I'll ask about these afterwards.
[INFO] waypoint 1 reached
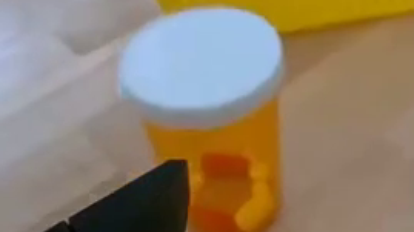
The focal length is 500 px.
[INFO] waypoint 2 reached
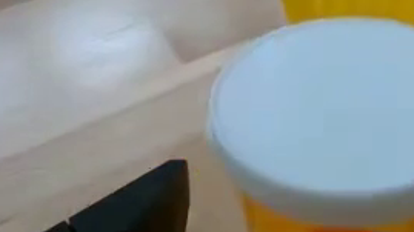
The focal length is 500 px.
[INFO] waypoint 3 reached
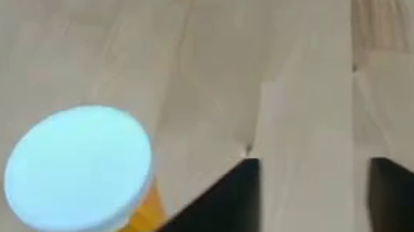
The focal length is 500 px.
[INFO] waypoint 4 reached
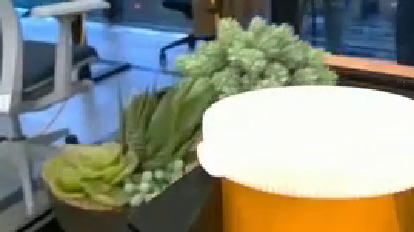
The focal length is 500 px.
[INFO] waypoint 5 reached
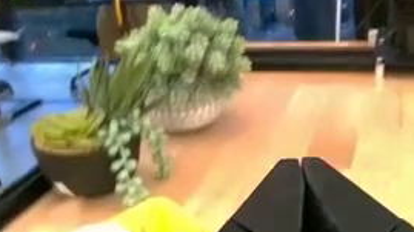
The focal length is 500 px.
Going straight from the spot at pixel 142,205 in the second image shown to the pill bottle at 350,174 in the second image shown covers 3.6 centimeters.
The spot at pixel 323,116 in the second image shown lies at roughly 7.2 centimeters from the camera.
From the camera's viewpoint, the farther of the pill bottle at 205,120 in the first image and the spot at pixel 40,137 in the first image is the spot at pixel 40,137 in the first image.
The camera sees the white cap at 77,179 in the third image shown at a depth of 15.5 centimeters.
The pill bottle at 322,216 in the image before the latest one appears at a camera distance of 7.7 centimeters.
